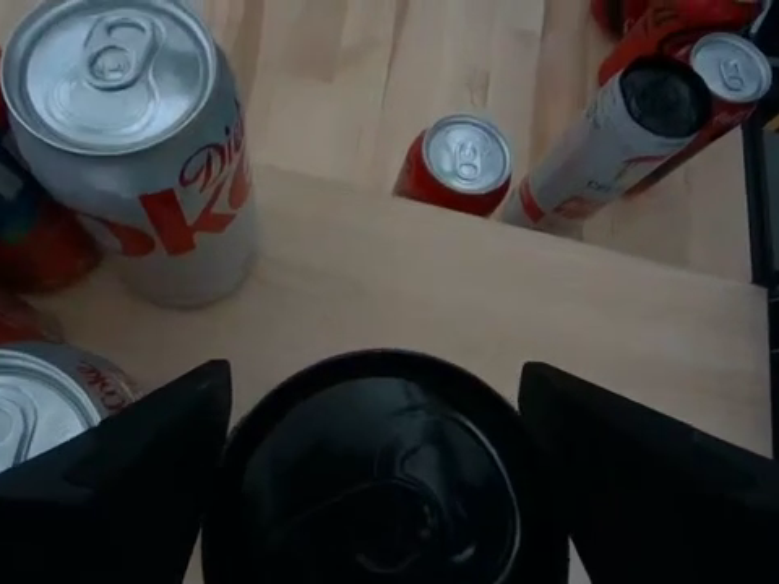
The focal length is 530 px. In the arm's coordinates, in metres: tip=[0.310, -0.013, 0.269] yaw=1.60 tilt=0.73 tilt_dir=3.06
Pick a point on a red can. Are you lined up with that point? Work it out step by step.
Red can: pixel (456, 169)
Spot straight below the gripper: (381, 388)
Error right in the picture: about 0.075 m
Error up in the picture: about 0.156 m
Picture right, in the arm's axes = (cos(yaw), sin(yaw)) = (cos(1.60), sin(1.60)) = (-0.029, 1.000)
Picture up, in the arm's axes = (-sin(yaw), cos(yaw)) = (-1.000, -0.029)
Move = error right * picture right + error up * picture up = 0.075 * (-0.029, 1.000) + 0.156 * (-1.000, -0.029) = (-0.158, 0.070) m
Target = tip + move = (0.310, -0.013) + (-0.158, 0.070) = (0.152, 0.057) m
Distance to move = sqrt((-0.158)^2 + 0.070^2) = 0.173 m
Lined up (within 0.02 m)? 0.173 >= 0.02, so no
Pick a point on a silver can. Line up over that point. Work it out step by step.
Silver can: pixel (648, 112)
Spot straight below the gripper: (381, 388)
Error right in the picture: about 0.175 m
Error up in the picture: about 0.177 m
Picture right, in the arm's axes = (cos(yaw), sin(yaw)) = (cos(1.60), sin(1.60)) = (-0.029, 1.000)
Picture up, in the arm's axes = (-sin(yaw), cos(yaw)) = (-1.000, -0.029)
Move = error right * picture right + error up * picture up = 0.175 * (-0.029, 1.000) + 0.177 * (-1.000, -0.029) = (-0.182, 0.170) m
Target = tip + move = (0.310, -0.013) + (-0.182, 0.170) = (0.128, 0.157) m
Distance to move = sqrt((-0.182)^2 + 0.170^2) = 0.249 m
Lined up to begin with (within 0.02 m)? 0.249 >= 0.02, so no
